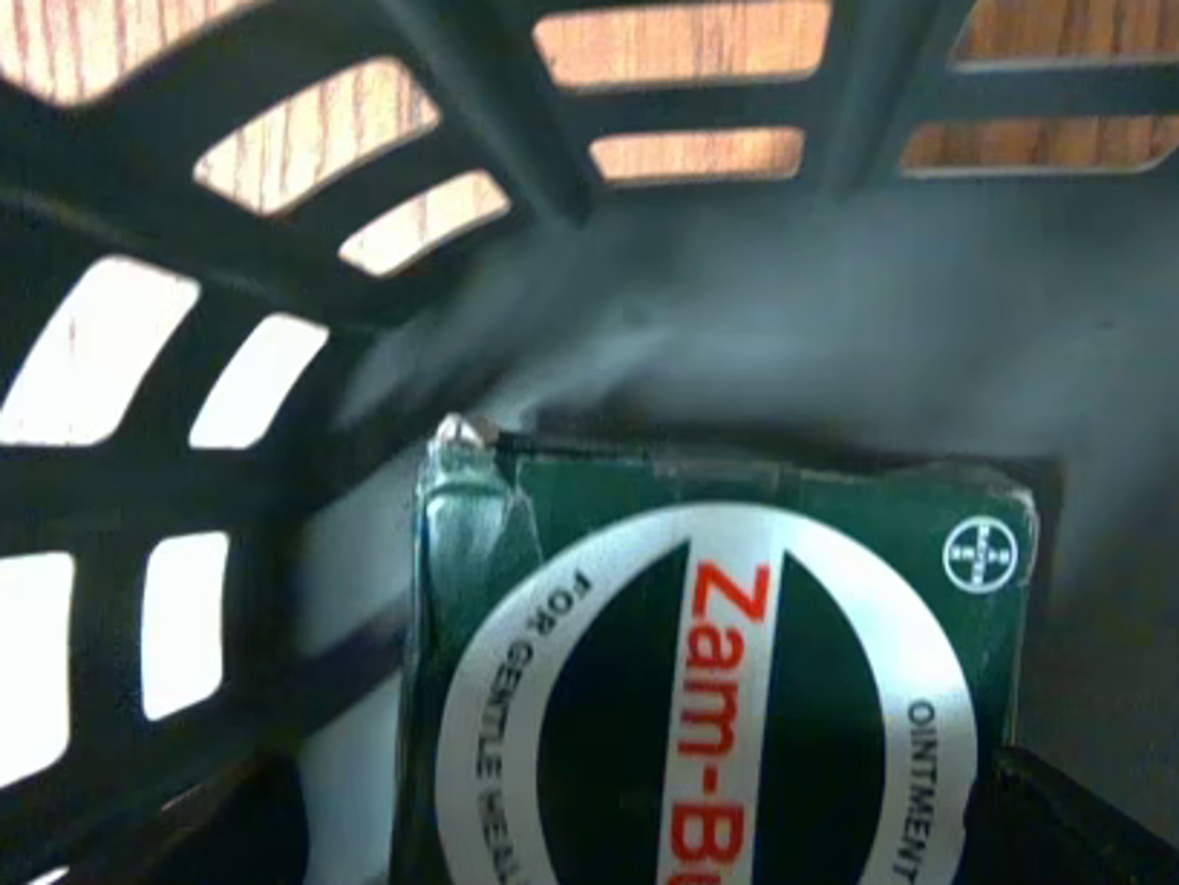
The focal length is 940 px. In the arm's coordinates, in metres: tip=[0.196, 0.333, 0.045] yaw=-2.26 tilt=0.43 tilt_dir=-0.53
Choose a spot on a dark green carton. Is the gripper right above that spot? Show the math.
Dark green carton: at (716, 658)
Going straight down, the gripper lands at: (622, 805)
Gap right in the image ≈ 0.009 m
Gap up in the image ≈ 0.015 m
Image right, in the arm's axes = (cos(yaw), sin(yaw)) = (cos(-2.26), sin(-2.26)) = (-0.636, -0.772)
Image up, in the arm's axes = (-sin(yaw), cos(yaw)) = (0.772, -0.636)
Move = gap right × image right + gap up × image up = 0.009 × (-0.636, -0.772) + 0.015 × (0.772, -0.636) = (0.006, -0.016) m
Goal = tip + move = (0.196, 0.333) + (0.006, -0.016) = (0.202, 0.317) m
Length of the move = √(0.006² + (-0.016)²) = 0.017 m
Lined up (within 0.02 m)? 0.017 < 0.02, so yes
